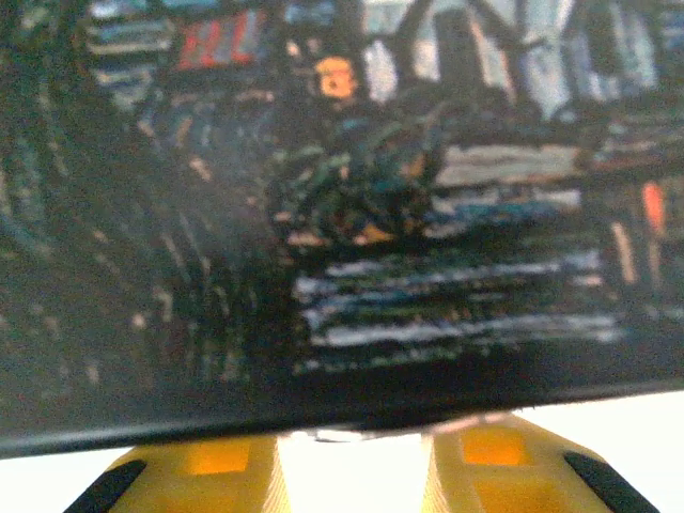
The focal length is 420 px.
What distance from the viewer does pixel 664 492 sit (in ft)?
0.509

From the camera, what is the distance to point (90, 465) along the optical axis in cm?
15.1

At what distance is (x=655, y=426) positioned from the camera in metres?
0.153

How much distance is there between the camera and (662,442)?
154 millimetres

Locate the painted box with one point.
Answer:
(428, 214)
